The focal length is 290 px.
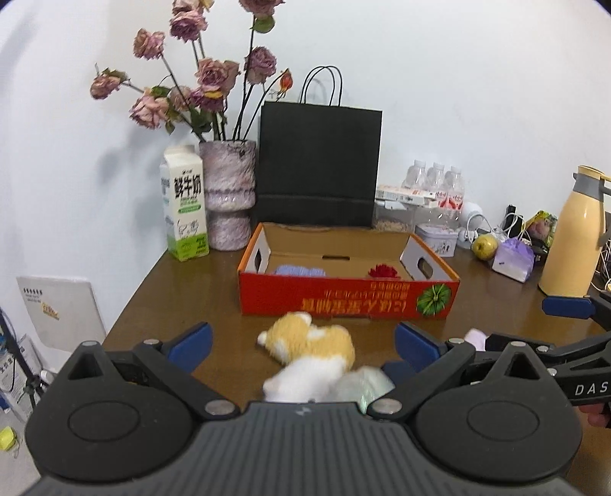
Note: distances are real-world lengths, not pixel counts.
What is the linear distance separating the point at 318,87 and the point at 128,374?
697 millimetres

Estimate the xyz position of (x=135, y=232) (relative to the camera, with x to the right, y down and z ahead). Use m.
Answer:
(-0.462, -0.060, 0.684)

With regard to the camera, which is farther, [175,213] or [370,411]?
[175,213]

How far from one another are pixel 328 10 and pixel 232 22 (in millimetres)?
241

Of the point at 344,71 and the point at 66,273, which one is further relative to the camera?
the point at 66,273

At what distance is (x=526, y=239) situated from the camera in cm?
72.3

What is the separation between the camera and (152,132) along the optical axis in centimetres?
59.3

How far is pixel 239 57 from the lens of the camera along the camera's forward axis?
0.55 meters

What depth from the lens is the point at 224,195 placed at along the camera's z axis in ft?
1.83

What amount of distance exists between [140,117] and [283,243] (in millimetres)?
378

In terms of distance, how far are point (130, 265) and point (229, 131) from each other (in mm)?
472

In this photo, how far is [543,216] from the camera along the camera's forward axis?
0.68 metres

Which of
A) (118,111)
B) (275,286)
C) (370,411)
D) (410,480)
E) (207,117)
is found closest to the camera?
(410,480)

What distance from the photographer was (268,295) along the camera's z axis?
385mm

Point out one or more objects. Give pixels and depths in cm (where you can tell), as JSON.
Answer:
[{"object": "milk carton", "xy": [185, 208], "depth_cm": 52.5}, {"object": "red cardboard box", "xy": [348, 301], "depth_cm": 39.0}, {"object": "lilac pouch", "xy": [300, 271]}, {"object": "apple", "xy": [484, 246], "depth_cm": 62.4}, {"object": "yellow-and-white plush toy", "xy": [311, 353], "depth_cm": 26.7}, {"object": "yellow flask", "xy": [571, 237]}]

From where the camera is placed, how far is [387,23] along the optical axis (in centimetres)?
53.7

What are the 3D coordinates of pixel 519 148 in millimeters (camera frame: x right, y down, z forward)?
(714, -351, 696)

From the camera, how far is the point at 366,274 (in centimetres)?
55.1
